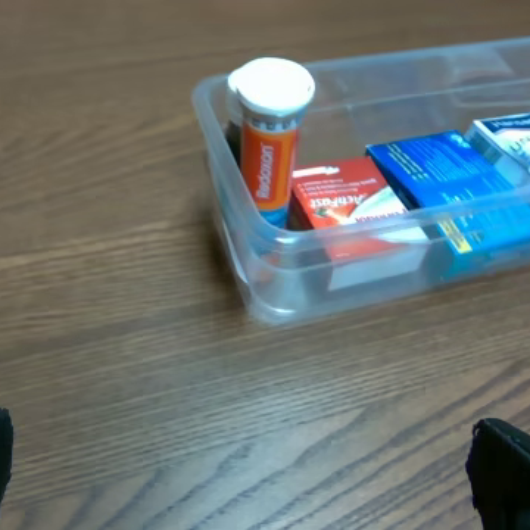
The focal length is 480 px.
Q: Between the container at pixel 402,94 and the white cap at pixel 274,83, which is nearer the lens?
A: the white cap
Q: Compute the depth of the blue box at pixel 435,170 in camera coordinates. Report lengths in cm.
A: ~34.1 cm
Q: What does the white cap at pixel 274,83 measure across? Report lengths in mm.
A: ~33 mm
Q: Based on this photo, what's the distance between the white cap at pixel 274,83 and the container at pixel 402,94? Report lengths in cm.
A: ~16.2 cm
